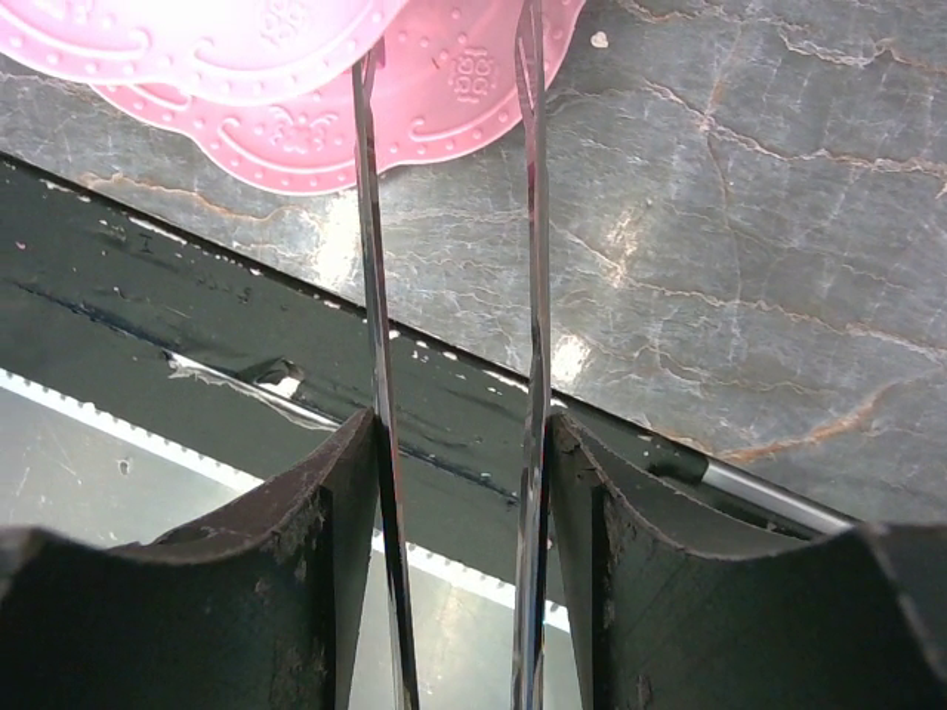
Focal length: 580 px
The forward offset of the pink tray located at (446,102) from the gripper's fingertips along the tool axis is 16 centimeters.
